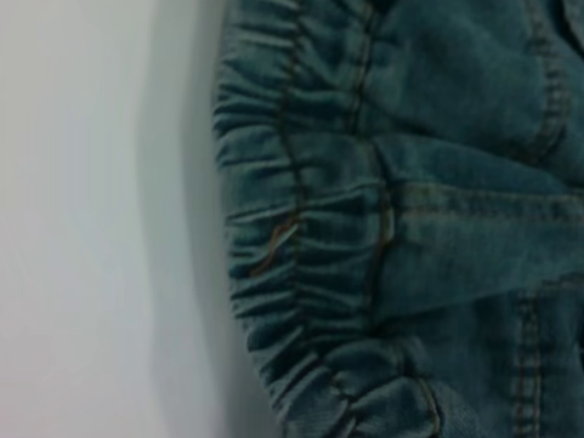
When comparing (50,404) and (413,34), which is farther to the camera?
(413,34)

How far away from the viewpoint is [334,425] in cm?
19.2

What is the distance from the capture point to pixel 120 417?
0.179 meters

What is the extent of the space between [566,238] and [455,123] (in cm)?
5.0

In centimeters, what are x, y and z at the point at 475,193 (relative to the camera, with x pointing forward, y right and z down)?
(22.1, 5.4, -0.8)

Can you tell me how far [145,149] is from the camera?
188 mm

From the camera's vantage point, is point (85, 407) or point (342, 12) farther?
point (342, 12)

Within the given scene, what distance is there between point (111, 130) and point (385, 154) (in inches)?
3.05

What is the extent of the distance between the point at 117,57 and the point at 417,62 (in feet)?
0.285

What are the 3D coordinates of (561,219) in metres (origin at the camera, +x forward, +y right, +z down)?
(0.234, 0.083, 0.000)

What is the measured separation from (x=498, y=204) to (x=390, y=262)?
41 mm

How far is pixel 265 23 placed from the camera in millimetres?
200

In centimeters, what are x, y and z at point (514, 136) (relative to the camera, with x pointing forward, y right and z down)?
(23.2, 6.8, -2.6)

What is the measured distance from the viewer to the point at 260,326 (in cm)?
19.1

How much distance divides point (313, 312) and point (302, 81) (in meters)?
0.063

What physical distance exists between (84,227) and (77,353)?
30 mm

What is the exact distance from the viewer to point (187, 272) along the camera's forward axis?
19.1 centimetres

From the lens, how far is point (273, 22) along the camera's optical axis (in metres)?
0.201

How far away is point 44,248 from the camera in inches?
6.81

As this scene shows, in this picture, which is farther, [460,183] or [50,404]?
[460,183]

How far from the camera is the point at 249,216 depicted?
0.631ft
